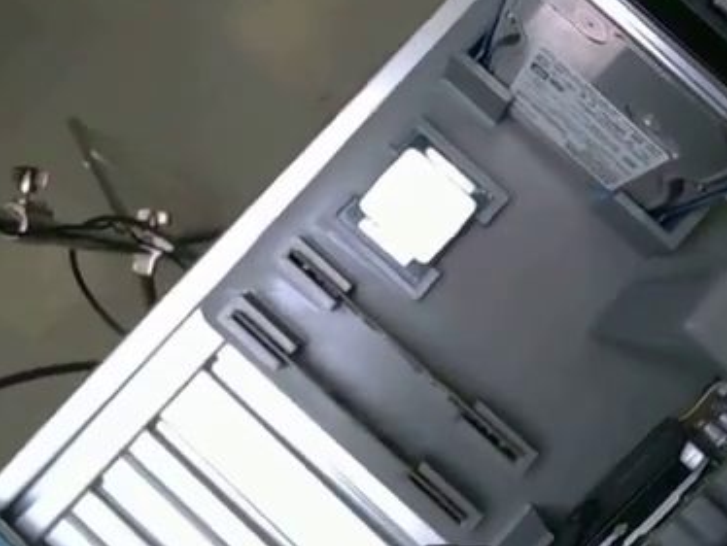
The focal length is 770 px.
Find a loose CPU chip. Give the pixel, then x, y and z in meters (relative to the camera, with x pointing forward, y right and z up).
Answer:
(416,206), at (0.345, 0.024, 0.030)

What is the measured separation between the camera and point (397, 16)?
4.011 feet

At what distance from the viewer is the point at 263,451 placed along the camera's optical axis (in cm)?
36.8

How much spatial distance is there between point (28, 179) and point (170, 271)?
1.250 ft

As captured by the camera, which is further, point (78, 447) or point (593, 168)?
point (78, 447)

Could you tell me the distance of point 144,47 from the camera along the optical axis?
1.246 metres

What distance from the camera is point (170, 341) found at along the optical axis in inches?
14.76

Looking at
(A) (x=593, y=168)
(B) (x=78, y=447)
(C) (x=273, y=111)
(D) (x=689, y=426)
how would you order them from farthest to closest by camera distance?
1. (C) (x=273, y=111)
2. (B) (x=78, y=447)
3. (A) (x=593, y=168)
4. (D) (x=689, y=426)

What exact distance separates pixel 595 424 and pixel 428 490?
0.085 metres

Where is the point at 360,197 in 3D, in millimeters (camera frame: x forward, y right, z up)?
(351, -1, 34)

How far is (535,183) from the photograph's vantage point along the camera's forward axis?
356 millimetres

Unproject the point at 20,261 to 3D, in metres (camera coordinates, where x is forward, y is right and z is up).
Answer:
(1.242, -0.546, 0.018)

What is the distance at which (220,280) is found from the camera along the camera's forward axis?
363 millimetres

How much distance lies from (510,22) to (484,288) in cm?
12.7

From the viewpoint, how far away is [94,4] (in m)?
1.256

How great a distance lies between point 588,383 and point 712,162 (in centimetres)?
14.2

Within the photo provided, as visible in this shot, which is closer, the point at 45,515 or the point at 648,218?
the point at 648,218

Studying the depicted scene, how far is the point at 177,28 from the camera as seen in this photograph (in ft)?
4.086

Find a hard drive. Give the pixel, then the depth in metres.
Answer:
(603, 94), 0.258 metres
